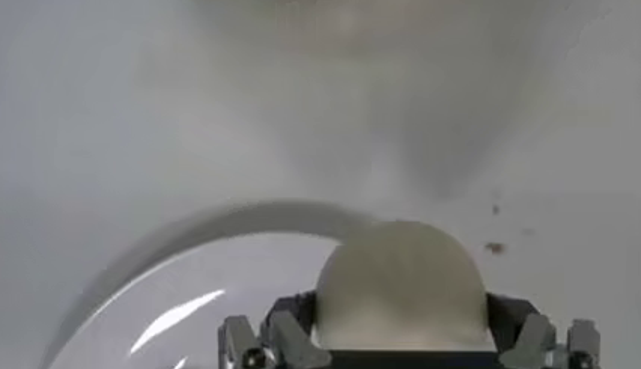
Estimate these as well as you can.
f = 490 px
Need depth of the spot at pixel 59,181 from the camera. 36.7 centimeters.
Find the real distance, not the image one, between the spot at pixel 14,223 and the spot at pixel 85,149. 6.7 centimeters.
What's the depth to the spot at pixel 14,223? 36.1 centimeters.
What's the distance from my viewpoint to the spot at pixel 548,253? 38.2 centimeters.
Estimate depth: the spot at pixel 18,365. 34.8 centimeters.
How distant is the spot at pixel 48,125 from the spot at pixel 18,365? 16.3 centimeters.
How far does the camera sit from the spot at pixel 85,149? 37.1 centimeters.
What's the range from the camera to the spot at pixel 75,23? 38.4 centimeters.
